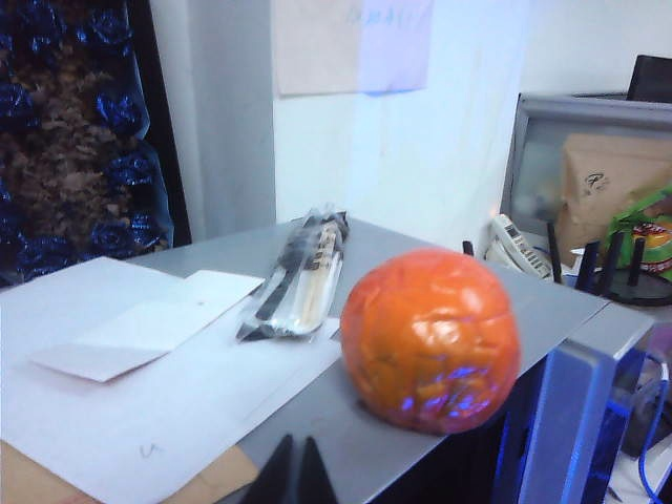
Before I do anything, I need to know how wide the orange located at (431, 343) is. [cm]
7 cm
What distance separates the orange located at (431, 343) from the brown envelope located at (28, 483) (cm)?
15 cm
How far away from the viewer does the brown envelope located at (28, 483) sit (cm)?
17 cm
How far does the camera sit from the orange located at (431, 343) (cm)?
17 cm
